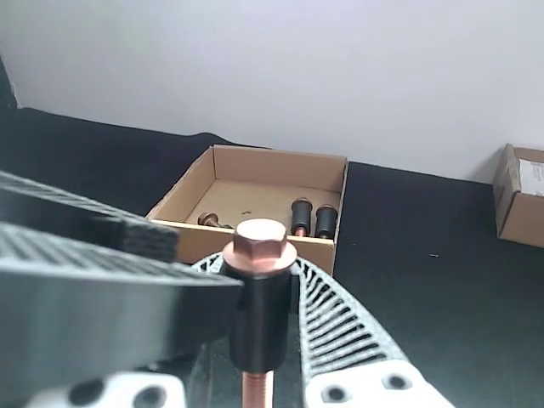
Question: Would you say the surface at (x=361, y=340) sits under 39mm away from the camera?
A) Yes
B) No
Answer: B

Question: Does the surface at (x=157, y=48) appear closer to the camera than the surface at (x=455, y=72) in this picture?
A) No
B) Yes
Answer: A

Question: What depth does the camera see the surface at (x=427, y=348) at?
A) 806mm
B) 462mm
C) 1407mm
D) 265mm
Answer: D

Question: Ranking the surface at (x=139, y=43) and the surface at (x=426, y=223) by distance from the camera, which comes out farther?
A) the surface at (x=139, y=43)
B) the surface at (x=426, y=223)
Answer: A

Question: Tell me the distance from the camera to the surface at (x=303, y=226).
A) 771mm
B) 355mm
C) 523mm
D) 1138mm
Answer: B

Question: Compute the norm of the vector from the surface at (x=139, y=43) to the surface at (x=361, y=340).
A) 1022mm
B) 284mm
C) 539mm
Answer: C

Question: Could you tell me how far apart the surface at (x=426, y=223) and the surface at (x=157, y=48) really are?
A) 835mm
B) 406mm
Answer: B

